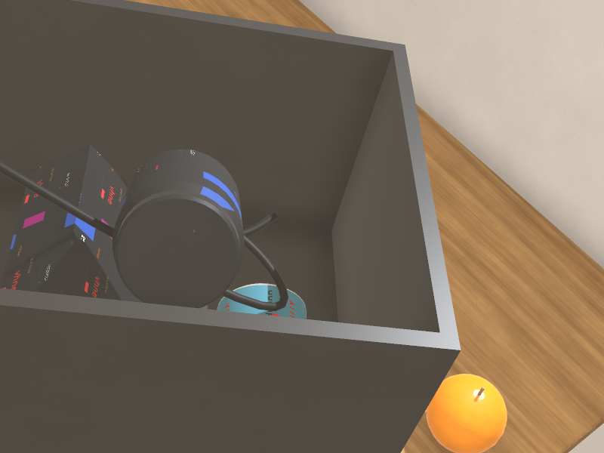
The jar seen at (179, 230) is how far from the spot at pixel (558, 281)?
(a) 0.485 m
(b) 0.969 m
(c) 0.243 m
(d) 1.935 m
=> a
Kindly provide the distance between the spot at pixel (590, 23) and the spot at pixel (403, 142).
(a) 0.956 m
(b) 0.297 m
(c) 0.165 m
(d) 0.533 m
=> b
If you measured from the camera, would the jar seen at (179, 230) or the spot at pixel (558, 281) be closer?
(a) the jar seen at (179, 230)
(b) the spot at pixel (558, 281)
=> a
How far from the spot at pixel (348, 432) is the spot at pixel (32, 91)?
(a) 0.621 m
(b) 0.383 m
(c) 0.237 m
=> b
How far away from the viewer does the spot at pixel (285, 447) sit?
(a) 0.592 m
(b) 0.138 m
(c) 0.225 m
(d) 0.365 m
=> a
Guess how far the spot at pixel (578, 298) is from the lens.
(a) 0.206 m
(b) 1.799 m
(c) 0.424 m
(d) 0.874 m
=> d
